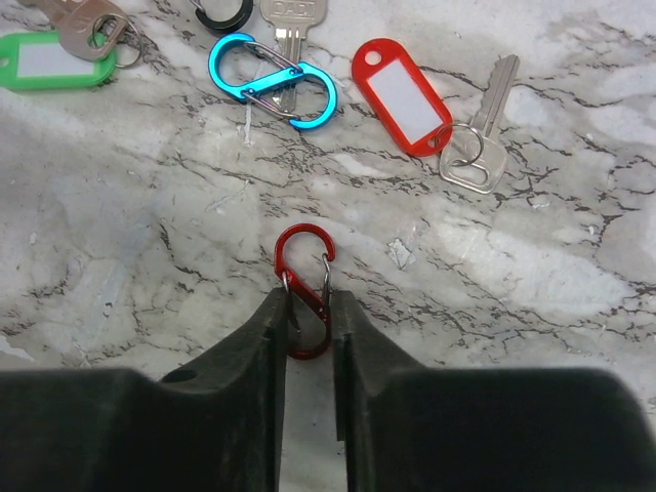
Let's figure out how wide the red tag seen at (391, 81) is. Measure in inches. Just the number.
0.9

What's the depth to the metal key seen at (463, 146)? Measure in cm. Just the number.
14.9

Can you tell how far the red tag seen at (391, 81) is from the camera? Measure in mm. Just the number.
150

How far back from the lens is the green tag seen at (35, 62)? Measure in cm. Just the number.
15.2

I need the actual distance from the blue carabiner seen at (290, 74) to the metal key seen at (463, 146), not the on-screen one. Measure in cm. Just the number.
6.9

